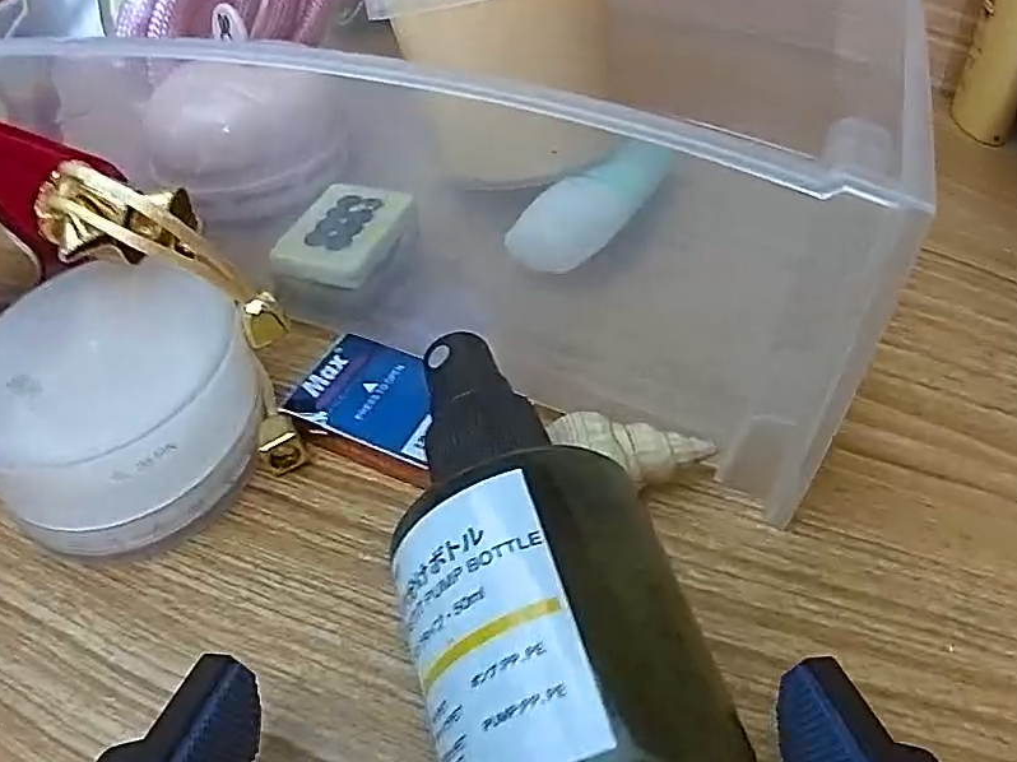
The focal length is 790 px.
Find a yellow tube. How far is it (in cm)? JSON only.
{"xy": [1012, 28], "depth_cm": 23.3}
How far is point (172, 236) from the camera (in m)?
0.15
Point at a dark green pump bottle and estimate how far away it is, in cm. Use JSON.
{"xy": [566, 640], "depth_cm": 9.3}
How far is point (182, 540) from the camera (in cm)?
14.9
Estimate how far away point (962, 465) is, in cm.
16.6
